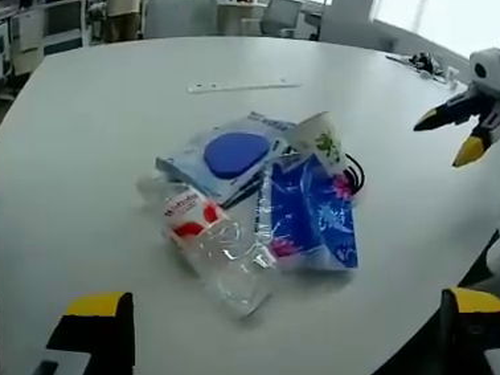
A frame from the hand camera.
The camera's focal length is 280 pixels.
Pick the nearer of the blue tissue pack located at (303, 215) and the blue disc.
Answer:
Going with the blue tissue pack.
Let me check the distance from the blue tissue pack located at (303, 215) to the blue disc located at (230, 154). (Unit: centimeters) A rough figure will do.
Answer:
About 15 cm.
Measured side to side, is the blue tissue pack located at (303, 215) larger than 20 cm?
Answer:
No.
